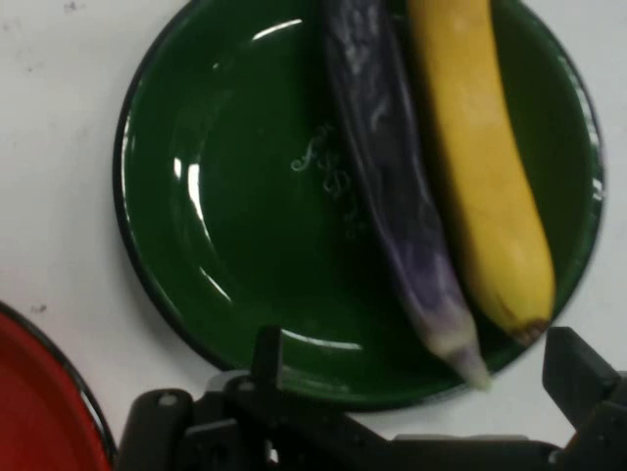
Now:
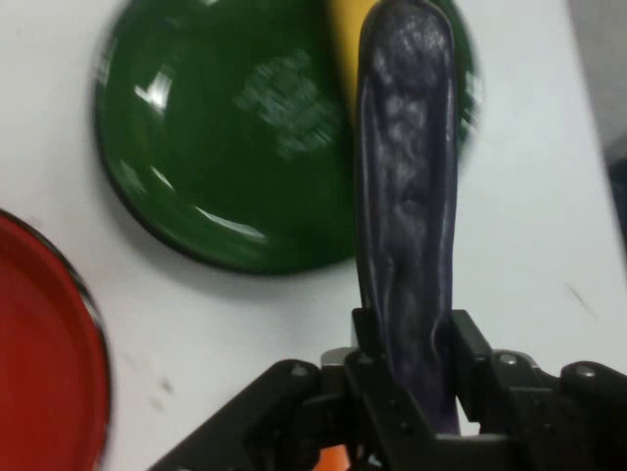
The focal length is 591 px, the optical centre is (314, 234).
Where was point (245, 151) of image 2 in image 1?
[308, 234]
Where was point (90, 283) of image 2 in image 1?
[108, 392]
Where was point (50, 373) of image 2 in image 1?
out of view
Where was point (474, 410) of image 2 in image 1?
on the gripper
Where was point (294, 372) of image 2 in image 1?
on the gripper
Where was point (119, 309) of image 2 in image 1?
hidden
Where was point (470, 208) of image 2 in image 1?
[592, 321]
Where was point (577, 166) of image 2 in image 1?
out of view
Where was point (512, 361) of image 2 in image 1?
on the gripper
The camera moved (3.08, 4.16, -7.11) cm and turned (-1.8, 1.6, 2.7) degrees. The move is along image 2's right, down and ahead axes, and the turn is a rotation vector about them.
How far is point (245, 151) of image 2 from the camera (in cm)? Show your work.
Match in image 1: (308, 234)
Lens distortion: small
With the camera's turn undone = (308, 234) rotated by (1.8, -1.6, -2.7) degrees = (291, 216)
Disparity in y = 216 - 151 = 65 px
Pixels from centre = 216 - 234 = -18 px
Depth = (focal length * move down - pixels from centre * move ahead) / disparity = (591 * 4.16 - (-18) * (-7.11)) / 65 = (2458.56 - 127.98) / 65 = 2330.58 / 65 = 35.9 cm
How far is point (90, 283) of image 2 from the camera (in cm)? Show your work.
Match in image 1: (108, 392)
Lens distortion: small
With the camera's turn undone = (108, 392) rotated by (1.8, -1.6, -2.7) degrees = (98, 384)
Disparity in y = 384 - 283 = 101 px
Pixels from centre = 384 - 234 = 150 px
Depth = (focal length * move down - pixels from centre * move ahead) / disparity = (591 * 4.16 - 150 * (-7.11)) / 101 = (2458.56 - (-1066.5)) / 101 = 3525.06 / 101 = 34.9 cm
